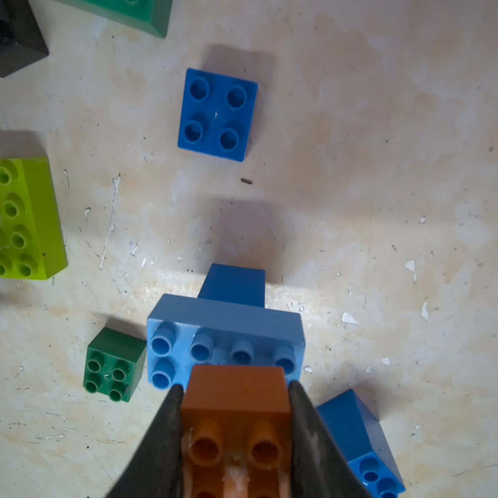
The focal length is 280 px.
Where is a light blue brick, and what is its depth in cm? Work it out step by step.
Position in the image: (198, 330)
Endpoints: (147, 341), (304, 341)
Span in the image = 304 - 147 = 157 px
Actual span: about 6.2 cm
Distance = focal length * actual span / span in the image = 280 * 6.2 / 157 = 11.1 cm
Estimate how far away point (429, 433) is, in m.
0.18
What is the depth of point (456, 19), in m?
0.12
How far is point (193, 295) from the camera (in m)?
0.17
